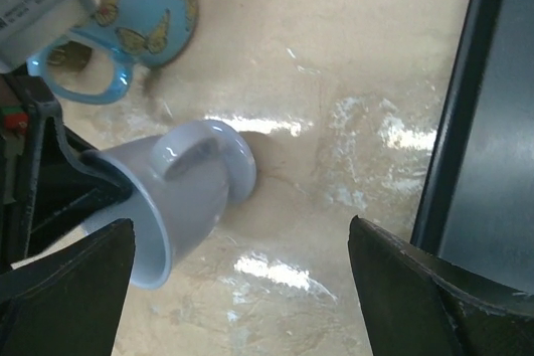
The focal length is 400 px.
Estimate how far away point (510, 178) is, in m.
0.220
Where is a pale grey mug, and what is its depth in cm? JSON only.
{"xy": [193, 169], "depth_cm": 22.3}
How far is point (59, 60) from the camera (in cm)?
35.3
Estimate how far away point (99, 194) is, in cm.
22.6
